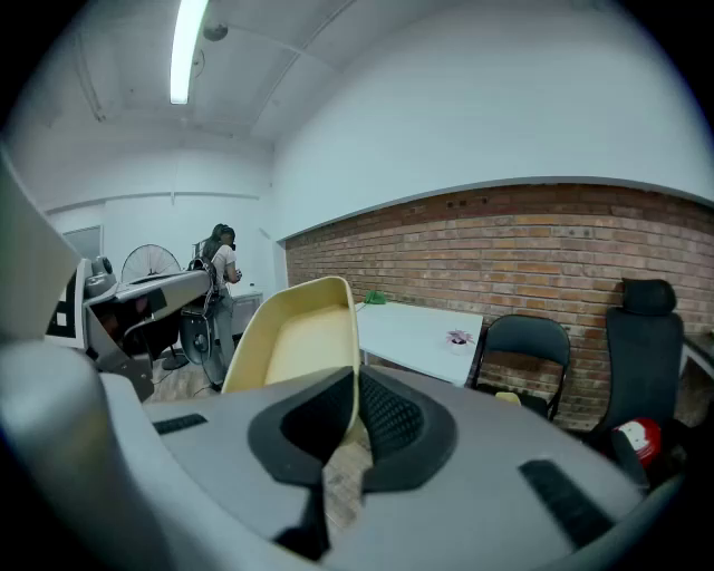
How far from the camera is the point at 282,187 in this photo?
1.979 metres

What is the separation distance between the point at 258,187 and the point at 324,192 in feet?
5.110

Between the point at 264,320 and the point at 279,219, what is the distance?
7.764 ft

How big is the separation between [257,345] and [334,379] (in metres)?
0.119

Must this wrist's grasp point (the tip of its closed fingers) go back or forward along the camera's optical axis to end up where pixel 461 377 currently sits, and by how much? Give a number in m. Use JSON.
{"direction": "forward", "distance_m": 0.277}

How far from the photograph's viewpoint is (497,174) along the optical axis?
0.541m

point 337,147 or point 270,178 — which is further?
point 270,178

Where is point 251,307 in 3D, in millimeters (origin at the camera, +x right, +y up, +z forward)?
(-1450, -320, 2083)

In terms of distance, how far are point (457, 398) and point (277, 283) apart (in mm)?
2697

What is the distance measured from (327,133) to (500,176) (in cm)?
148.8

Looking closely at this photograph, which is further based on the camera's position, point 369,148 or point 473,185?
point 369,148

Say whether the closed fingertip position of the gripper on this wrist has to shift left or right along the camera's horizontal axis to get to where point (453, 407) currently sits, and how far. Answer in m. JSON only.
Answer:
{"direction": "right", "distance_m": 0.047}

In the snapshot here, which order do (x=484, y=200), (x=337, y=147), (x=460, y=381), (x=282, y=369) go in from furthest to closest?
(x=337, y=147) > (x=484, y=200) > (x=460, y=381) > (x=282, y=369)

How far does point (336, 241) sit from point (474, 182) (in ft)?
3.962

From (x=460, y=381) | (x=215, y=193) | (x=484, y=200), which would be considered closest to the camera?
(x=460, y=381)

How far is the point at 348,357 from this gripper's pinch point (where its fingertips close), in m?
0.043

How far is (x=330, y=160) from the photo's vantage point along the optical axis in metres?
1.262

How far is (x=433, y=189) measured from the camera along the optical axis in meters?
0.761

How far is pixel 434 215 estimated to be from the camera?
0.912 m

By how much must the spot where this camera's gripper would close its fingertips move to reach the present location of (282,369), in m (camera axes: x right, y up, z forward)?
(-0.070, -0.036, 0.049)

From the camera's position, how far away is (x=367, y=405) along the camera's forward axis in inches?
3.63

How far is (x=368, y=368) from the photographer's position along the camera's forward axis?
0.337ft

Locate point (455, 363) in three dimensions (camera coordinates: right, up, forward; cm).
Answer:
(30.6, -24.6, 45.3)

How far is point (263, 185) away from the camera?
218.6cm

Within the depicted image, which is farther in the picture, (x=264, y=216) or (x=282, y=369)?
(x=264, y=216)

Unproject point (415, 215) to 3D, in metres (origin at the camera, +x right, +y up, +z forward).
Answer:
(0.369, 0.433, 0.995)

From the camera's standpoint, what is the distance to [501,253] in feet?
2.271
